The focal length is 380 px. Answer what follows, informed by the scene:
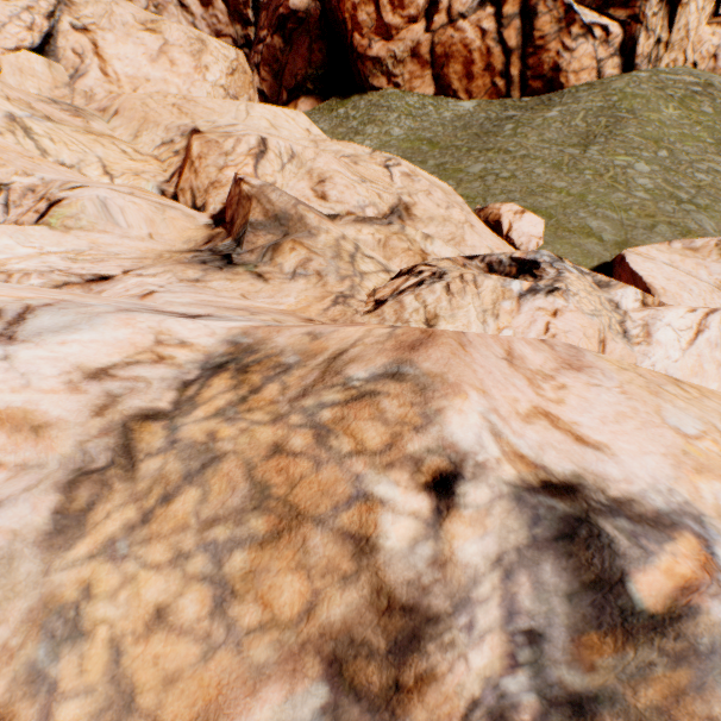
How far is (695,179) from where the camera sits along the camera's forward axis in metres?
20.0

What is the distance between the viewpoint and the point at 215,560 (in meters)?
2.25

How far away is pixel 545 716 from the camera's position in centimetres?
214

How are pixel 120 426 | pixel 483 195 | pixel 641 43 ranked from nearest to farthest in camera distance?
1. pixel 120 426
2. pixel 483 195
3. pixel 641 43

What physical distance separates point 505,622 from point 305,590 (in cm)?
116

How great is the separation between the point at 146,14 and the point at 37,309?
111ft

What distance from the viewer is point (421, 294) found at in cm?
741

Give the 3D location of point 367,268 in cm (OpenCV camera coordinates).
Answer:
(18, -255, 1044)

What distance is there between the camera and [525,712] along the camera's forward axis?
7.08 ft

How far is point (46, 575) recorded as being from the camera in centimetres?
242

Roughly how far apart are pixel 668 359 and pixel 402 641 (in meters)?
8.63

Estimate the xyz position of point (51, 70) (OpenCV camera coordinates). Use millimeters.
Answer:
(-19612, -18416, 23855)

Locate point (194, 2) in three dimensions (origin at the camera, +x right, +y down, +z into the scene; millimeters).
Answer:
(-21218, -45707, 47936)

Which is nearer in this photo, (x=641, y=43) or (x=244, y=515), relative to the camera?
(x=244, y=515)

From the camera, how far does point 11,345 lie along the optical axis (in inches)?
130

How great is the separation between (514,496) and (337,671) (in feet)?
4.21

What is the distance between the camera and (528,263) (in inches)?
352

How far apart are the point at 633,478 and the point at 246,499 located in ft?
8.58

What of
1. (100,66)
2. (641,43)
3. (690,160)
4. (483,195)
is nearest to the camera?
(483,195)

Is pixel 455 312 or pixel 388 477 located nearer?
pixel 388 477

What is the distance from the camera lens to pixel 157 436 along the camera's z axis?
3.10 m

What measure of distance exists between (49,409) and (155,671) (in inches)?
83.4

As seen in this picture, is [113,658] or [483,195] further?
[483,195]
